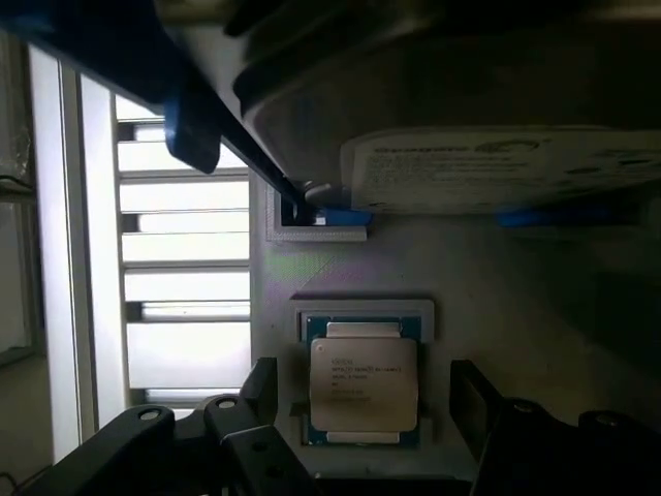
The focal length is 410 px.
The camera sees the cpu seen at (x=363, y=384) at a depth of 15.8 centimetres.
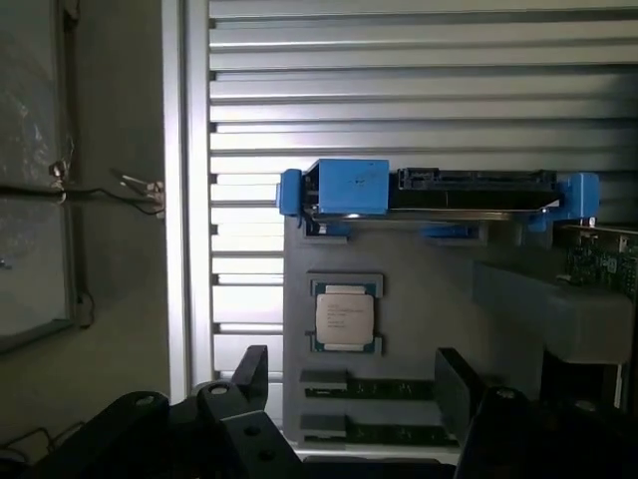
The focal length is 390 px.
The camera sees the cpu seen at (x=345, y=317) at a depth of 28.9 centimetres.
